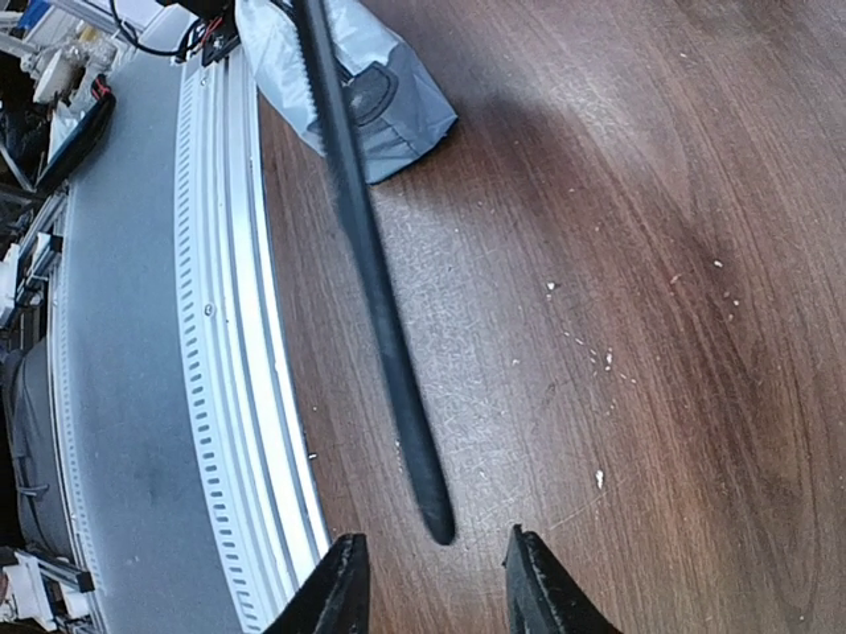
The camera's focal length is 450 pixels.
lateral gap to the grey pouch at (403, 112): left 0.016 m
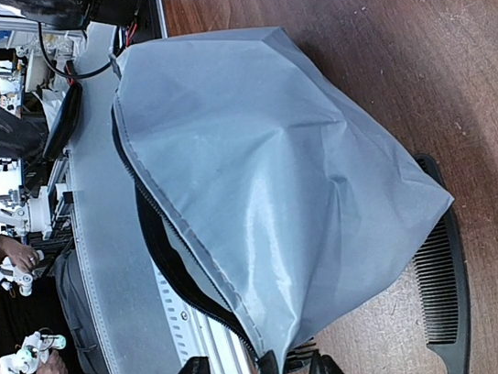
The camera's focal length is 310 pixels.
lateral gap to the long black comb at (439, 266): right 0.096 m
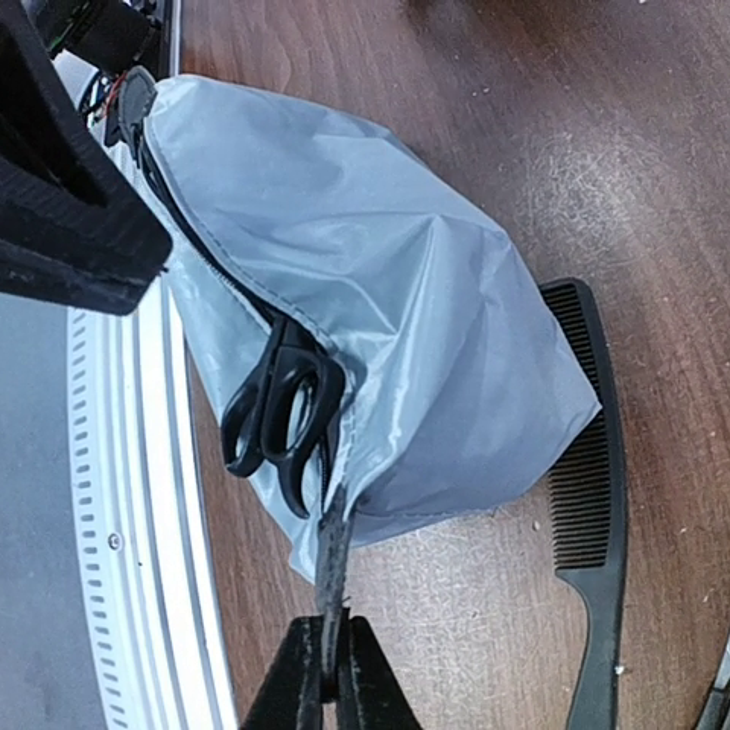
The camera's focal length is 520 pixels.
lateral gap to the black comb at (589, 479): right 0.092 m
